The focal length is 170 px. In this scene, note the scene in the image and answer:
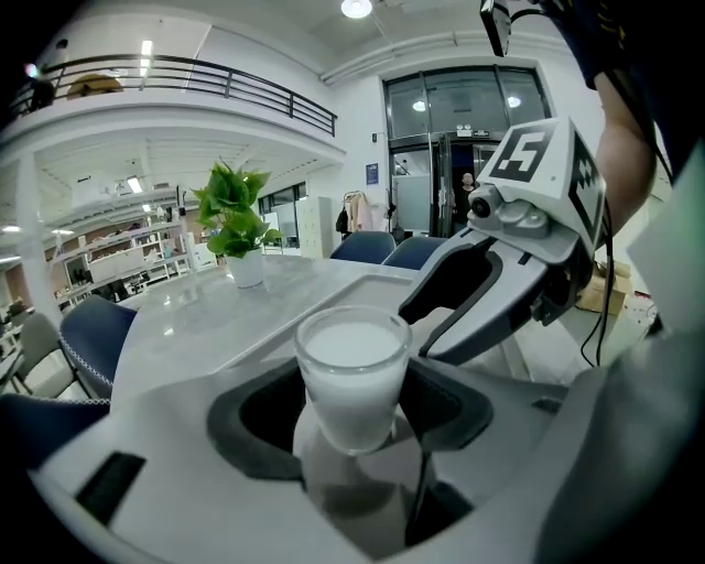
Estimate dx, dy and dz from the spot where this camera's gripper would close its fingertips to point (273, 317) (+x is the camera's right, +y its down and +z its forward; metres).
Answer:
(-0.149, 0.018, 0.169)

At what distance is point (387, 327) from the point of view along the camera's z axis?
8.5cm

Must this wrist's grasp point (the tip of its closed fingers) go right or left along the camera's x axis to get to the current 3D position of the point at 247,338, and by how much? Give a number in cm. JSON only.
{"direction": "left", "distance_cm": 16.8}

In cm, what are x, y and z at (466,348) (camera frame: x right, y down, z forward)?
(6.7, 4.1, 8.2)

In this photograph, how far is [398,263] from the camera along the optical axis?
598 mm

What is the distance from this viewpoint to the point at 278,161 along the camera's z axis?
330.1 cm

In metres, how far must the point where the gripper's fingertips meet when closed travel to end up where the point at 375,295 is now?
0.207

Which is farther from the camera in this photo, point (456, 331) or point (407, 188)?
point (407, 188)

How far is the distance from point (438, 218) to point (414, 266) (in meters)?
3.262

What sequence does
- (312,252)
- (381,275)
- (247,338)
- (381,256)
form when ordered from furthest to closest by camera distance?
1. (312,252)
2. (381,256)
3. (381,275)
4. (247,338)

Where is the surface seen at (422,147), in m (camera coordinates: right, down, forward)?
(1.464, -2.746, 2.789)

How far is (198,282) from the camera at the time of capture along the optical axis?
487 millimetres

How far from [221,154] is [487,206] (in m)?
4.250

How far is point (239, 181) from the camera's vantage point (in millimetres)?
296

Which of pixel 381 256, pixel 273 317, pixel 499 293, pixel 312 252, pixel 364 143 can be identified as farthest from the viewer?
pixel 312 252

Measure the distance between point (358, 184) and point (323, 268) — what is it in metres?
3.668

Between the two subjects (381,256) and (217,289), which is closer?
(217,289)

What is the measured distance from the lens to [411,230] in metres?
3.516

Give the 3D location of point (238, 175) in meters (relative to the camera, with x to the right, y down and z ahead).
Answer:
(-0.258, -0.233, 0.299)

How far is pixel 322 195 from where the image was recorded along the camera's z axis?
4169 millimetres

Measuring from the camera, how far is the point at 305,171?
164.31 inches

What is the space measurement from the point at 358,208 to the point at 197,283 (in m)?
3.136

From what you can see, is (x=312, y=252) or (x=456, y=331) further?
(x=312, y=252)

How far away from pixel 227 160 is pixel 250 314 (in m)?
4.349

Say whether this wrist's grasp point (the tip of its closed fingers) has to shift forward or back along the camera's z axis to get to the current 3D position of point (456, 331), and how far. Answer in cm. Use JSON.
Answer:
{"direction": "back", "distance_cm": 2.3}

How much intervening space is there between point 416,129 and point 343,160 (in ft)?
6.013

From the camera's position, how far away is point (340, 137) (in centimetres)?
336.5
